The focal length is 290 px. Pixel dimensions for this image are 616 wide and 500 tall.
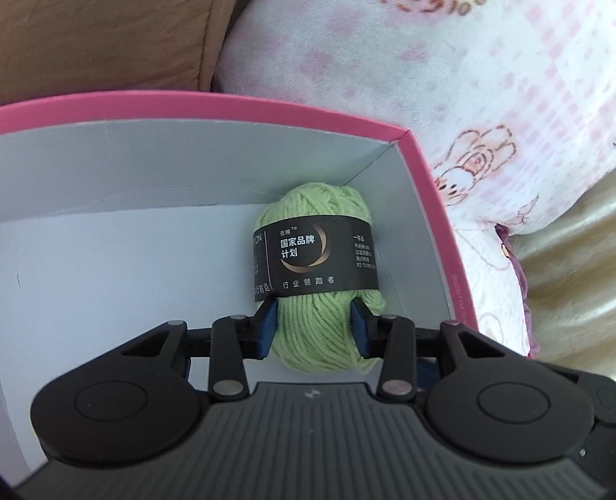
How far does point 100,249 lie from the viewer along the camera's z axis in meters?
0.15

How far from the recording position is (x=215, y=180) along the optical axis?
6.39 inches

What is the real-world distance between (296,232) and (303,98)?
7.3 cm

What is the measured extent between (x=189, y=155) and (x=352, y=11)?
0.352 feet

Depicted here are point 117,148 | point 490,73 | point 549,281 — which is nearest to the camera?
point 117,148

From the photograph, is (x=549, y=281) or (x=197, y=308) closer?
(x=197, y=308)

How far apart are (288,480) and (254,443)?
11mm

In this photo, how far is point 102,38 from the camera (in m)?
0.07

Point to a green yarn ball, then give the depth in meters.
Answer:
[323,269], 0.142 meters

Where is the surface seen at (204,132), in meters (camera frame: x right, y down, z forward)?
(-0.048, -0.048, 0.118)

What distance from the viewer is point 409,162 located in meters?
0.16

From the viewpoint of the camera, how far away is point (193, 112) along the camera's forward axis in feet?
0.34

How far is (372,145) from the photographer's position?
162 millimetres

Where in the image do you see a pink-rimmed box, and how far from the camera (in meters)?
[216,102], 0.104 meters

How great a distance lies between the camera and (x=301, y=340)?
138mm

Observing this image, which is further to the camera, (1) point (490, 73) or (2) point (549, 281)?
(2) point (549, 281)

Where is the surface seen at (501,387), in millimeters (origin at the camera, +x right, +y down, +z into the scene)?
(47, 37, 51)

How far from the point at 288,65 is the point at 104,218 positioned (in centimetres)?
15.0

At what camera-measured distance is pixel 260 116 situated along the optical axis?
0.393ft
